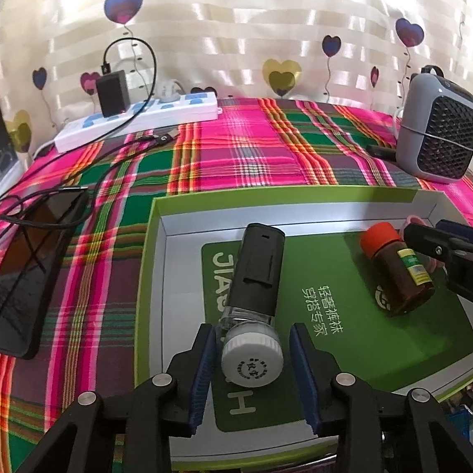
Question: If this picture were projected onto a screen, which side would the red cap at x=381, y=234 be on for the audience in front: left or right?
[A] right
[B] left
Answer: A

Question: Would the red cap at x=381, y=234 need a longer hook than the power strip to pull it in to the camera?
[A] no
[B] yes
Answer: A

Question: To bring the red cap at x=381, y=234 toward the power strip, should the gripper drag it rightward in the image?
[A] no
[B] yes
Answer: A

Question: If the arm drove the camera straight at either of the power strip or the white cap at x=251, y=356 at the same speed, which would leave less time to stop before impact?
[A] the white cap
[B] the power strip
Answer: A

